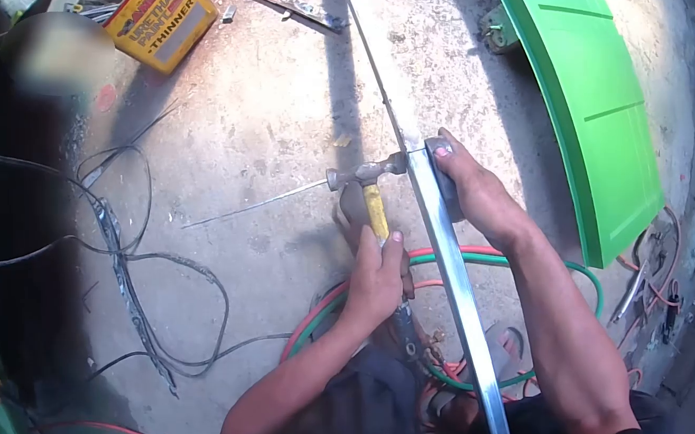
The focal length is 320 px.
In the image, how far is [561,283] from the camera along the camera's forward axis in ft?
0.83

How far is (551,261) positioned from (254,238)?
468 mm

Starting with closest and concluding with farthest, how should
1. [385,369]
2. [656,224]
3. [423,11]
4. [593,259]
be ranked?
1. [385,369]
2. [593,259]
3. [423,11]
4. [656,224]

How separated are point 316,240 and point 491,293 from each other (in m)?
0.36

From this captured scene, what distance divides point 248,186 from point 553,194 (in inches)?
23.08

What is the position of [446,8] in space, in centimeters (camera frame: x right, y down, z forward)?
(17.4, -41.0, 51.0)

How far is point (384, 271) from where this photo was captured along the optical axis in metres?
0.36

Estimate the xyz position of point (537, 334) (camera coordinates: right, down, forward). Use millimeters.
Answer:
(189, 118, 268)

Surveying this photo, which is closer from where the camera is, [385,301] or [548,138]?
[385,301]

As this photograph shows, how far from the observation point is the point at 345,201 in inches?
20.26

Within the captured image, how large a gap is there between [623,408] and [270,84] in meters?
0.68

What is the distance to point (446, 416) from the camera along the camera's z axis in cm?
57.2

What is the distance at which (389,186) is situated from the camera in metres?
0.56

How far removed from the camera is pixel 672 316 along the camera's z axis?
0.58m

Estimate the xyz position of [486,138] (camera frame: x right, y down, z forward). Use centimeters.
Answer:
(25.2, -15.0, 54.6)

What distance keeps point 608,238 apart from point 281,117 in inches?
24.82

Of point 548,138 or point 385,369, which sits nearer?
point 385,369

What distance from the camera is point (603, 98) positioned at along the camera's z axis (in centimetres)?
44.7

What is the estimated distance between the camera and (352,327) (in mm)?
359

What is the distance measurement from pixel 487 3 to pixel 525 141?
1.016 feet

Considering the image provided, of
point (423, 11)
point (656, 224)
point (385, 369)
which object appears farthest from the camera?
point (656, 224)

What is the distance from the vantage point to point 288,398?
1.076 ft

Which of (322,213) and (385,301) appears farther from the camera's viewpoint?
(322,213)
